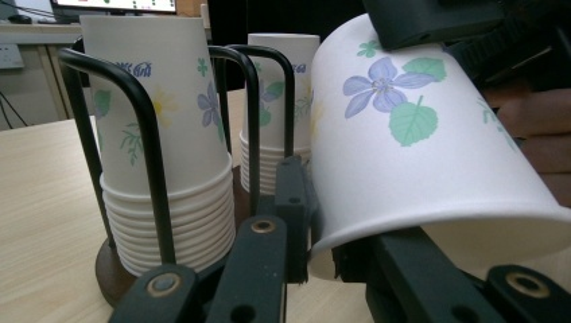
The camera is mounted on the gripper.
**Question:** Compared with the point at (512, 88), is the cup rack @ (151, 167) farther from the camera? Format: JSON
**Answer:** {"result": false}

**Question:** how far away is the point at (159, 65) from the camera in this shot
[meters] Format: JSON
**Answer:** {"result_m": 0.125}

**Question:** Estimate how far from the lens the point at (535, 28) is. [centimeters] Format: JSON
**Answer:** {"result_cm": 11.4}

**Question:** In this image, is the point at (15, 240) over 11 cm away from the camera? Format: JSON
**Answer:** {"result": true}

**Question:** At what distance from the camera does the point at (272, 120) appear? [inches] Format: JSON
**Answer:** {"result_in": 8.5}

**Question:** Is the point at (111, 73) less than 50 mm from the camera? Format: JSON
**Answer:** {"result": false}

